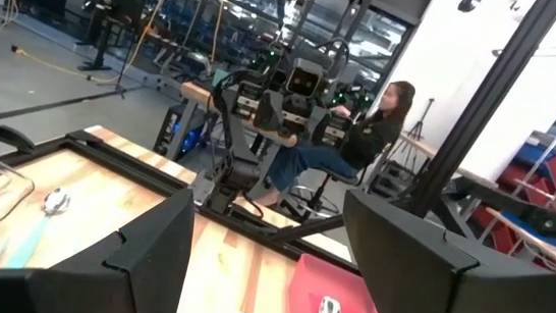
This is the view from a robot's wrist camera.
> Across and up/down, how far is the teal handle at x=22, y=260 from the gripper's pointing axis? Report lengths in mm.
288 millimetres left / 223 millimetres down
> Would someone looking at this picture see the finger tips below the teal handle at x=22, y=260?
no
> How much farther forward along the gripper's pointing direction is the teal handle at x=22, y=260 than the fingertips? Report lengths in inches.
about 9.7 inches
